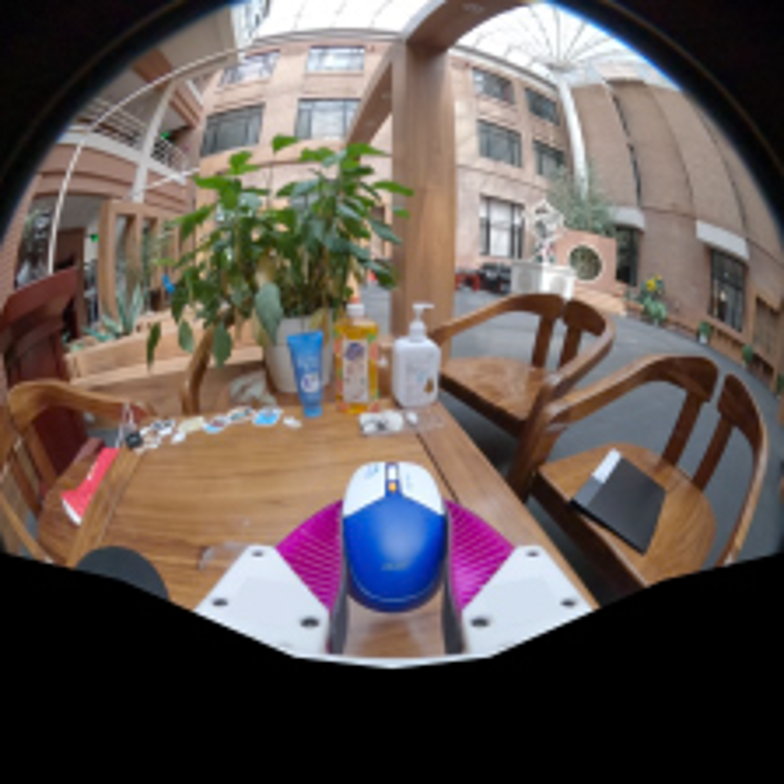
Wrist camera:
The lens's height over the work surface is 11.5 in.
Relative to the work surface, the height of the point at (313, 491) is 0.0 in.
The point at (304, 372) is 3.5 in above the work surface.
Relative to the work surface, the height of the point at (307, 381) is 2.7 in.
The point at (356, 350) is 4.9 in above the work surface.
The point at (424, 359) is 3.8 in above the work surface.
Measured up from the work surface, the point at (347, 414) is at 0.0 in.
